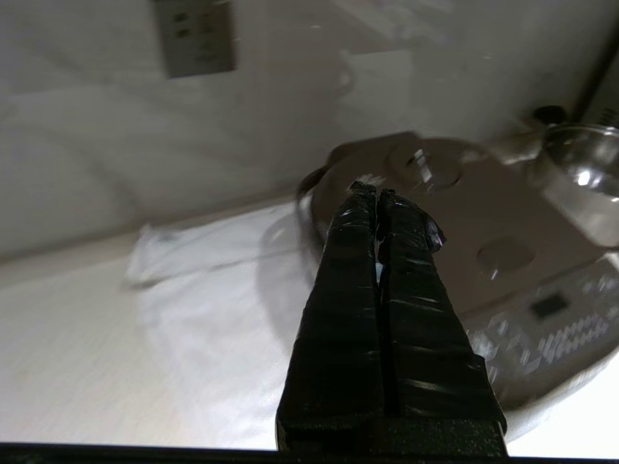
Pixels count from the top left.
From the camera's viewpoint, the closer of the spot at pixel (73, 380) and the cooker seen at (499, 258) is the cooker seen at (499, 258).
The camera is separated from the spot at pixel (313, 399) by 6.8 cm.
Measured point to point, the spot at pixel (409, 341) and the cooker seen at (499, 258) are 34.7 cm apart.
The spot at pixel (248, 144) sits 63.7 cm from the camera.
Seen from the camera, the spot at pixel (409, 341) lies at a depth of 7.7 cm.
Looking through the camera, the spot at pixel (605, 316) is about 35.4 cm away.
